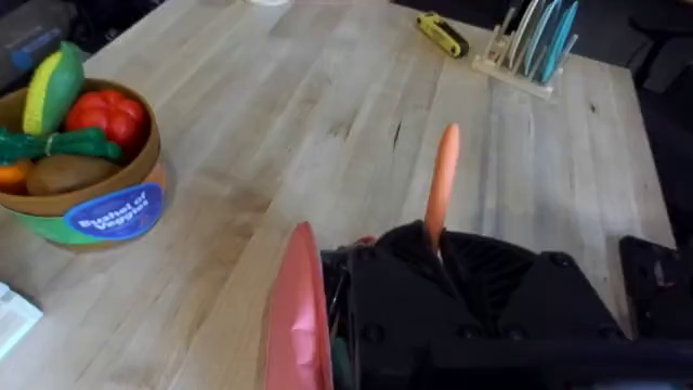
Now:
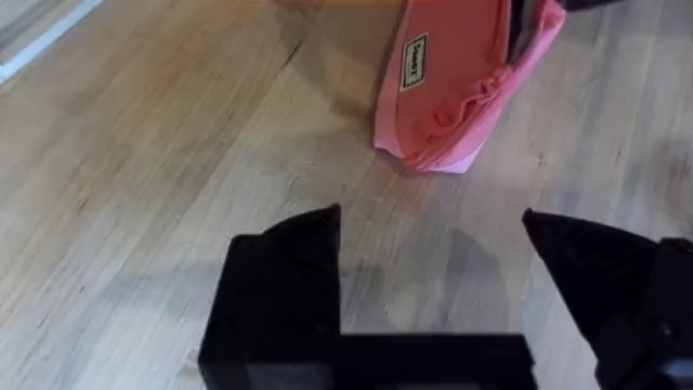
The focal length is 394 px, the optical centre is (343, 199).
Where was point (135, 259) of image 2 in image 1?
out of view
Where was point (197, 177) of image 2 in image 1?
out of view
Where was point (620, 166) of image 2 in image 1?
out of view
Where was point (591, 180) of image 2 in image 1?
out of view
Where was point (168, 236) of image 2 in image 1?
out of view
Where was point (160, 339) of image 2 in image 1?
out of view
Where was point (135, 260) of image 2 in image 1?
out of view
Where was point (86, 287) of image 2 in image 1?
out of view
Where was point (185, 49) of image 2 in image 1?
out of view
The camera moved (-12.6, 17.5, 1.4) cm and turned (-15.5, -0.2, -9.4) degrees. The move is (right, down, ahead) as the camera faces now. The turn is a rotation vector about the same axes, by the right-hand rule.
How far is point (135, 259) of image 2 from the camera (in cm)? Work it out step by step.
Same point in image 1: out of view, so can't triangulate
Estimated depth ≈ 23.9 cm
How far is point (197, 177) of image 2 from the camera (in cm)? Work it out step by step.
Same point in image 1: out of view, so can't triangulate
Estimated depth ≈ 26.3 cm
